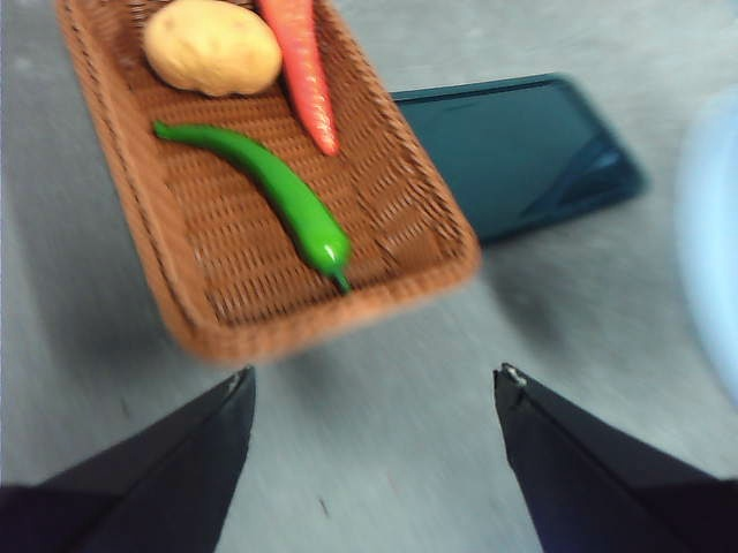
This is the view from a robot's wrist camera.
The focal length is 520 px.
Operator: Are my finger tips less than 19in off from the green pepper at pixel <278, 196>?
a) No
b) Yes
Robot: b) Yes
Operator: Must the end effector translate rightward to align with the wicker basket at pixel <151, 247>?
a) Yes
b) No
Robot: b) No
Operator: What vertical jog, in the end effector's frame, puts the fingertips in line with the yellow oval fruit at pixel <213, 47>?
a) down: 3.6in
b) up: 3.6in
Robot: b) up: 3.6in
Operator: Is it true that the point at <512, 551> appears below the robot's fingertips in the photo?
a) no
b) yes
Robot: b) yes
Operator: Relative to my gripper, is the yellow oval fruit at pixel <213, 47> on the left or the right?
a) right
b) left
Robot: b) left
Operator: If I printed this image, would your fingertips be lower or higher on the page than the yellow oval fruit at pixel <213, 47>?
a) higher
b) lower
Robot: b) lower
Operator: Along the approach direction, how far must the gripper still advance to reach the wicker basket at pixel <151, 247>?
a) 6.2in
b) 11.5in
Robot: a) 6.2in
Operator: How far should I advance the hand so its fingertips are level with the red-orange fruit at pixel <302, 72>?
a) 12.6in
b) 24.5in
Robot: a) 12.6in
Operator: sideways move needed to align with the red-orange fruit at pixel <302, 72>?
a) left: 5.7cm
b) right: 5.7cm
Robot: a) left: 5.7cm
